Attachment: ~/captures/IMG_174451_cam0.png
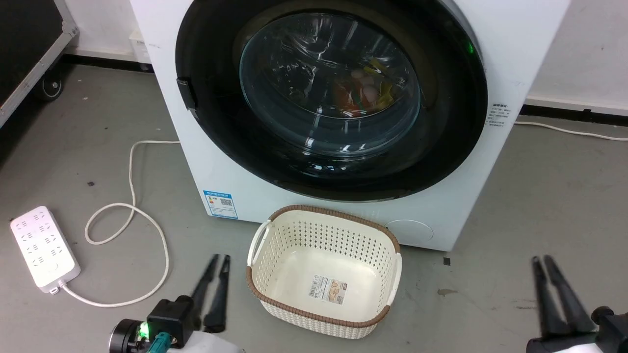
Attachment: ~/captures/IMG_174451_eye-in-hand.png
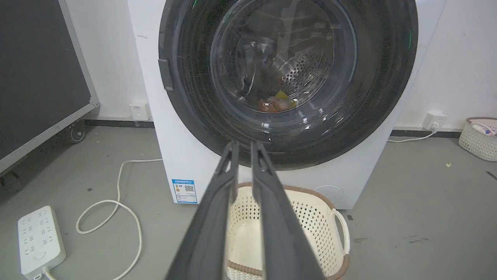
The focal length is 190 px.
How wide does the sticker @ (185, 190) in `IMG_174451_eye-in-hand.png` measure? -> About 6.9 centimeters.
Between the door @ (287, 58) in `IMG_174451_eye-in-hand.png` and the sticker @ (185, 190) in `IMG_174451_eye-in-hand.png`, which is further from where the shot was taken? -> The sticker.
